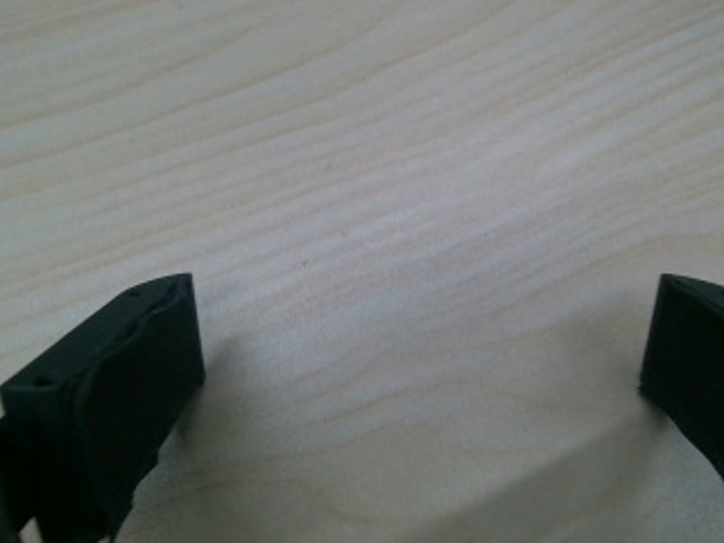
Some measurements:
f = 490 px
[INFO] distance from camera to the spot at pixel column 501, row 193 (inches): 5
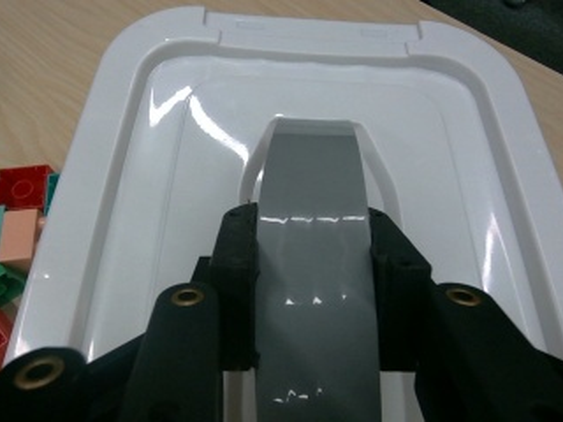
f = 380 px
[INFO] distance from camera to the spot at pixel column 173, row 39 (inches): 6
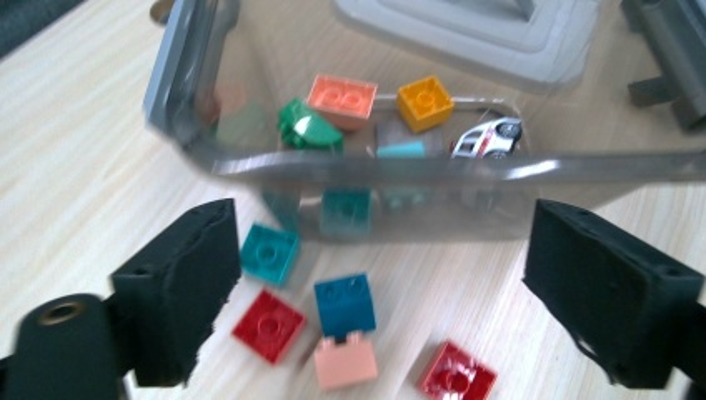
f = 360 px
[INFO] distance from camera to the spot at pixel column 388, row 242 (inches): 10
